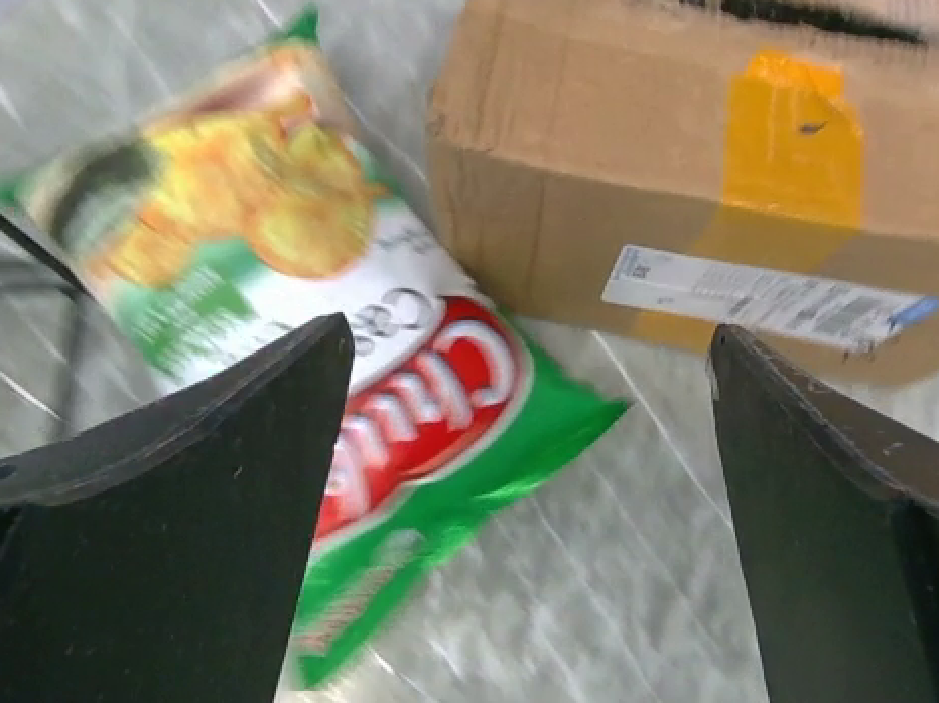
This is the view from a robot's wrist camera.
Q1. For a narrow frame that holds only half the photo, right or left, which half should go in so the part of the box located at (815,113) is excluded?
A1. left

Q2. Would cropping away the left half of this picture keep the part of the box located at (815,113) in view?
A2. yes

